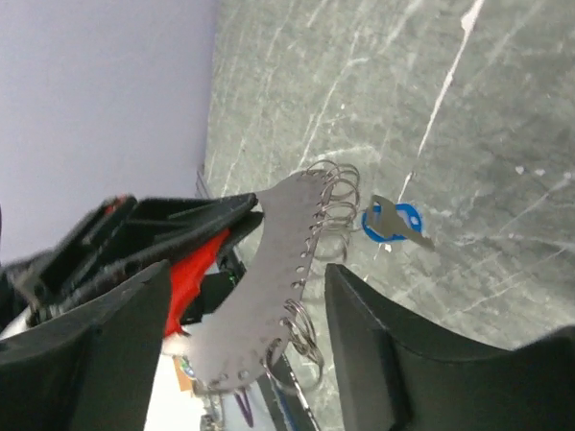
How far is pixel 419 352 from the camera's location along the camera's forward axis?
0.064 meters

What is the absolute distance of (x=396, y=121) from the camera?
30.4cm

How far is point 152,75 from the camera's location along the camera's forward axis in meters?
0.694

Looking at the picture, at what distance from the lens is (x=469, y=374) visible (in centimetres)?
4.7

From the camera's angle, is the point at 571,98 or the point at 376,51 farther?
the point at 376,51

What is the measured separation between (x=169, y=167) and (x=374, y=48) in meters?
0.584

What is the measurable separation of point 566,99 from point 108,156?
2.361ft

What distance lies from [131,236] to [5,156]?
0.580 meters

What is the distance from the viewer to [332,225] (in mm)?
394

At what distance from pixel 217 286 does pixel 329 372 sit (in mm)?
148

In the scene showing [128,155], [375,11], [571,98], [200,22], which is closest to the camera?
[571,98]

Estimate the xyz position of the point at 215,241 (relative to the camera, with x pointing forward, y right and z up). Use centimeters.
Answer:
(23.6, -4.2, -1.5)

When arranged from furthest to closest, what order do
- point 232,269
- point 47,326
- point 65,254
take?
1. point 232,269
2. point 65,254
3. point 47,326

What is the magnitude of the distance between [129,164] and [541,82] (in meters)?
0.711

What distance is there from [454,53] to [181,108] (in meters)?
0.587

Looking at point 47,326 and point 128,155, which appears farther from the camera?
point 128,155

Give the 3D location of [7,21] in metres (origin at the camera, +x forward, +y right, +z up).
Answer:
(0.567, -0.399, 0.276)

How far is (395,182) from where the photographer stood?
1.022 ft

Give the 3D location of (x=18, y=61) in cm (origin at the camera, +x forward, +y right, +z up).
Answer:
(60.0, -40.4, 23.1)

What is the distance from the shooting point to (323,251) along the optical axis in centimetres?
41.5

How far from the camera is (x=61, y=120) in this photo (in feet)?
2.219

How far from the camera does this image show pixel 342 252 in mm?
387

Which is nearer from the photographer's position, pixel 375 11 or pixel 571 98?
pixel 571 98
